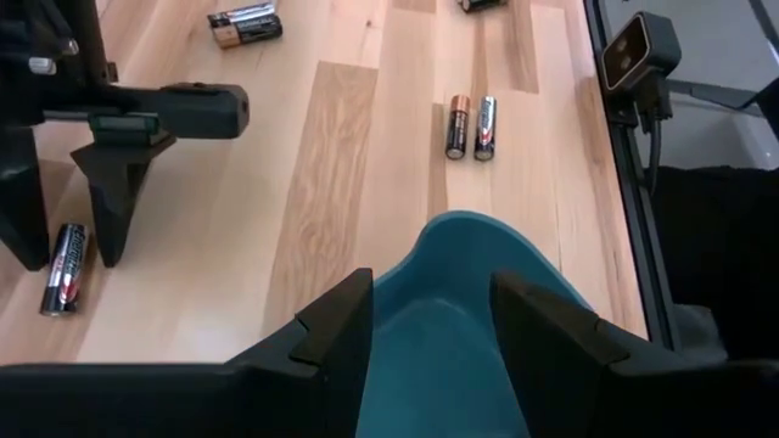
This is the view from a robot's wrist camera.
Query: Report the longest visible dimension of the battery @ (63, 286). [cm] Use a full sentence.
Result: Judging from the image, the battery @ (63, 286) is about 5 cm long.
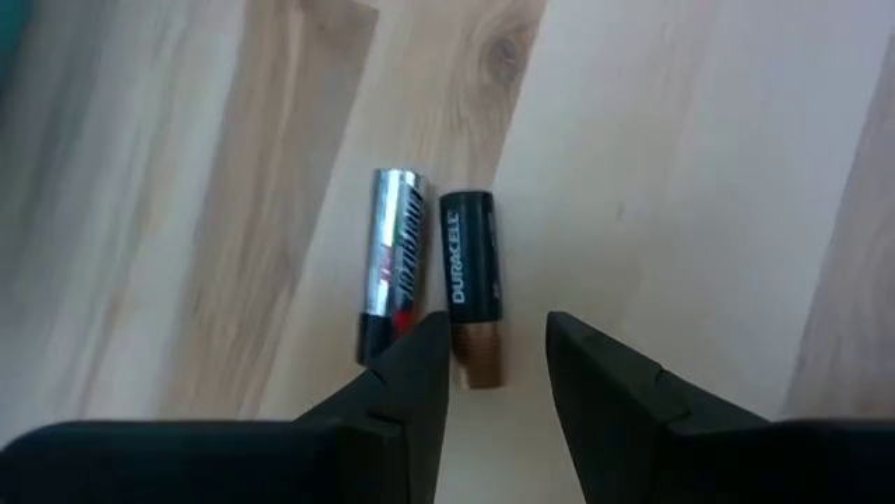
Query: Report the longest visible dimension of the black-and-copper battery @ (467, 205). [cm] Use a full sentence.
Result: Judging from the image, the black-and-copper battery @ (467, 205) is about 5 cm long.
